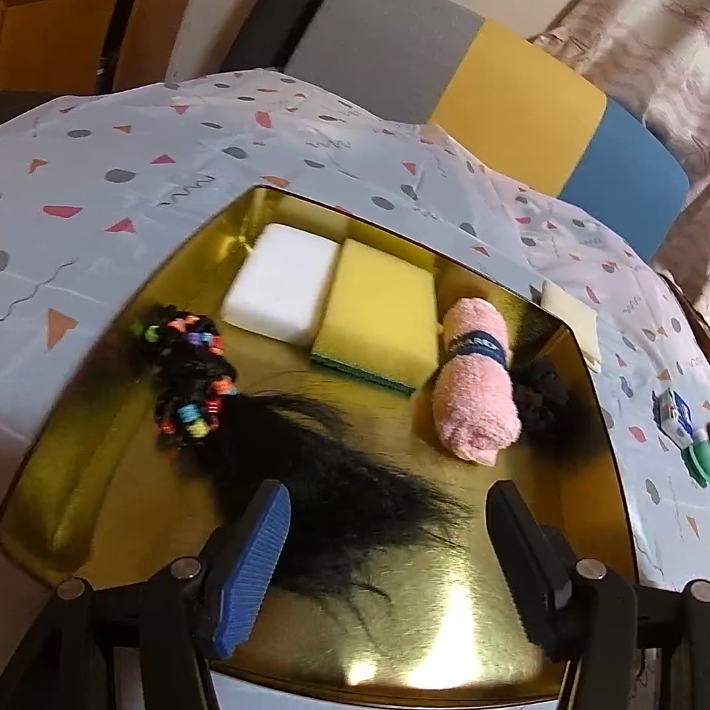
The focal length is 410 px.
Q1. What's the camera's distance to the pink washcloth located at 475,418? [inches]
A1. 8.7 in

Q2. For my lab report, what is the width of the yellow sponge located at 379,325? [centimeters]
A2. 7.0 cm

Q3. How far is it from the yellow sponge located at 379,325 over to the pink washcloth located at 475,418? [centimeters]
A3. 7.6 cm

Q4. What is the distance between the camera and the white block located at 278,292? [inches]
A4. 9.2 in

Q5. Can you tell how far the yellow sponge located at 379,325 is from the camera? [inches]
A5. 9.3 in

